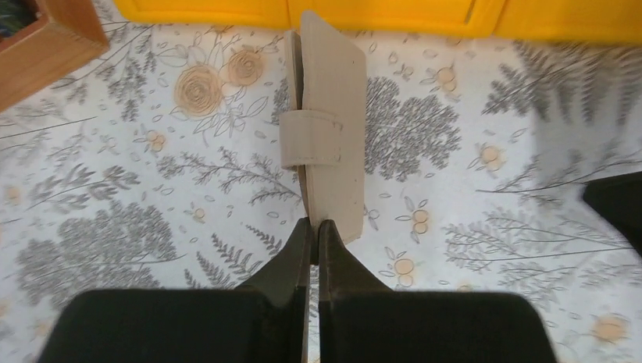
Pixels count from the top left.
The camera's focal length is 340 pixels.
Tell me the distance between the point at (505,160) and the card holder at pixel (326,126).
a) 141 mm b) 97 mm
a
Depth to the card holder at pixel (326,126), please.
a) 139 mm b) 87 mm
a
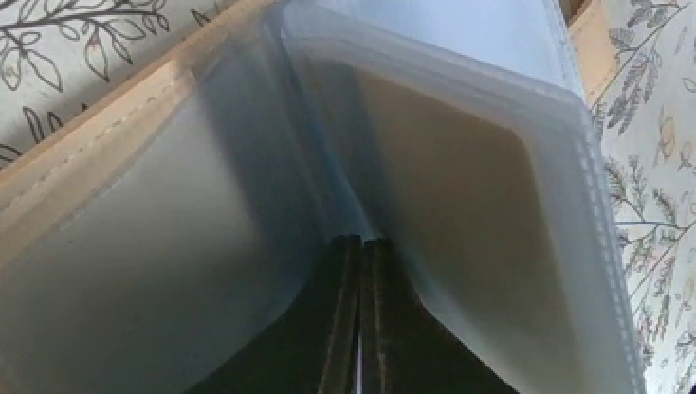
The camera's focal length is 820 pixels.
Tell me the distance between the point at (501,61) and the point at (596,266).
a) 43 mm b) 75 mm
b
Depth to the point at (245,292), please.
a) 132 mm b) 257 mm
a
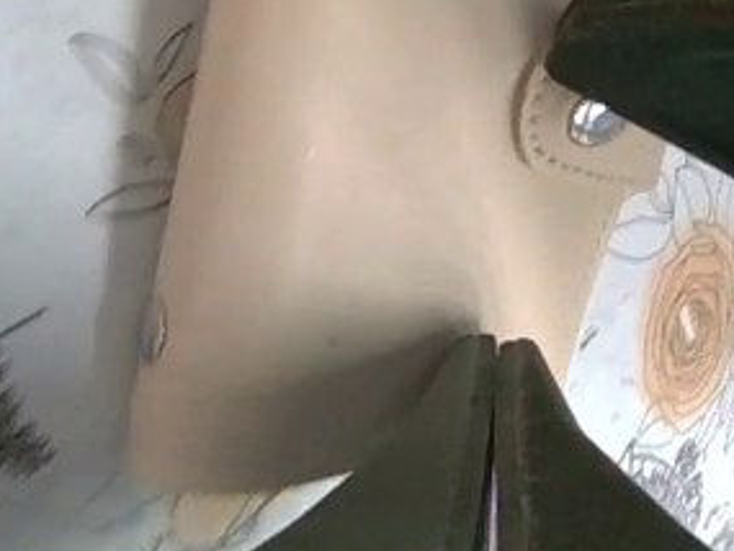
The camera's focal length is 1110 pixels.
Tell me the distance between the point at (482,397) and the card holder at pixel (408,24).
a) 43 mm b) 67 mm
a
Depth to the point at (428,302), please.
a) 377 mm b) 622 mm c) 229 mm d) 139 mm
d
